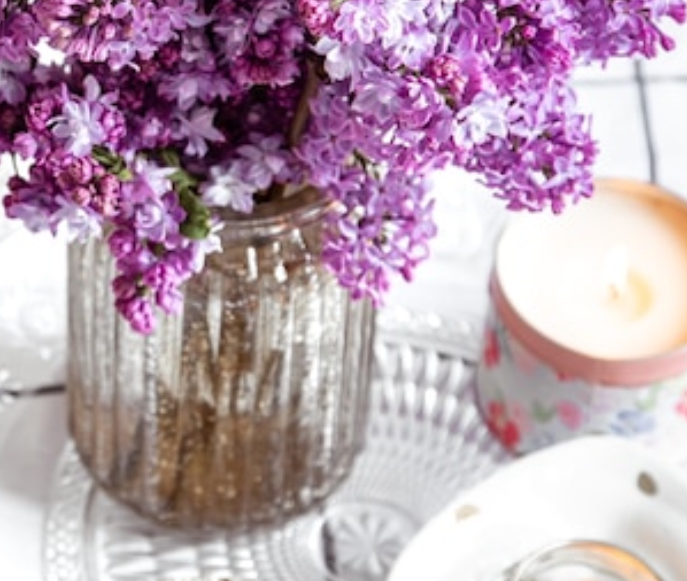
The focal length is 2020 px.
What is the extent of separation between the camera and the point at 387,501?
880 mm

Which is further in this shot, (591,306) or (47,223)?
(591,306)

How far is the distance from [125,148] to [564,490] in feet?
0.96

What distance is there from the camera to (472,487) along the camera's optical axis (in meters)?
0.81

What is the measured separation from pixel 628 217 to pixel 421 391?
0.40 ft

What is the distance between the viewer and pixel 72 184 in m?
0.58

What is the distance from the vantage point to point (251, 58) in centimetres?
58

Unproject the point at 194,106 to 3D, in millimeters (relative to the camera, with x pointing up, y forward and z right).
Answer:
(56, 615, -46)

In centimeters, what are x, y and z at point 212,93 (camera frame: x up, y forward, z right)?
(6, 60, -4)

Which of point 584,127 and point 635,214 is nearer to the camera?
point 584,127

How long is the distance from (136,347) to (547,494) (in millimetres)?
178

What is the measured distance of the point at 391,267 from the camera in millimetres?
658

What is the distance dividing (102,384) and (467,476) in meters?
0.18

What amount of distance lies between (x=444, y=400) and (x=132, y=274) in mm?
320

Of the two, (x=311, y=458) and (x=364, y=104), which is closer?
(x=364, y=104)

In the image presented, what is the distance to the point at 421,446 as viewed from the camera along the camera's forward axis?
2.95ft

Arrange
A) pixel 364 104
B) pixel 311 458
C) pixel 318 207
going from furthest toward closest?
1. pixel 311 458
2. pixel 318 207
3. pixel 364 104

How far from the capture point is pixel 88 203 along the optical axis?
59 cm

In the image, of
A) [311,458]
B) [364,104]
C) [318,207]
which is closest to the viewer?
[364,104]

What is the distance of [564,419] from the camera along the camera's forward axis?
84cm

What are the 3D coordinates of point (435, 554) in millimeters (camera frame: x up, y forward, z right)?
(-104, 803, 36)

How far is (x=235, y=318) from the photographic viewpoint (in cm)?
74

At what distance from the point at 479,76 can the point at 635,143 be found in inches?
18.3
